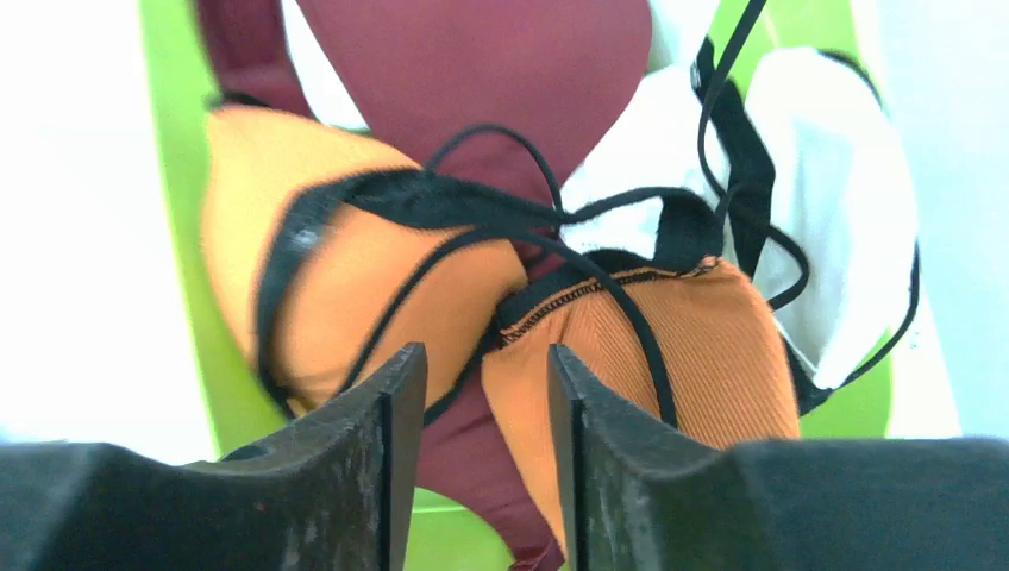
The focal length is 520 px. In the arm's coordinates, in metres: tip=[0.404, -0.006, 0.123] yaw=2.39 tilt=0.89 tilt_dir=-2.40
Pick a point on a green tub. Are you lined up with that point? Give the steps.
Green tub: pixel (800, 23)
Spot straight below the gripper: (476, 339)
Offset right in the image ≈ 0.176 m
Offset up in the image ≈ 0.160 m
Image right, in the arm's axes = (cos(yaw), sin(yaw)) = (cos(2.39), sin(2.39)) = (-0.731, 0.683)
Image up, in the arm's axes = (-sin(yaw), cos(yaw)) = (-0.683, -0.731)
Move = offset right × image right + offset up × image up = 0.176 × (-0.731, 0.683) + 0.160 × (-0.683, -0.731) = (-0.238, 0.003) m
Goal = tip + move = (0.404, -0.006) + (-0.238, 0.003) = (0.166, -0.003) m
Length of the move = √((-0.238)² + 0.003²) = 0.238 m
Lined up (within 0.02 m)? 0.238 ≥ 0.02, so no
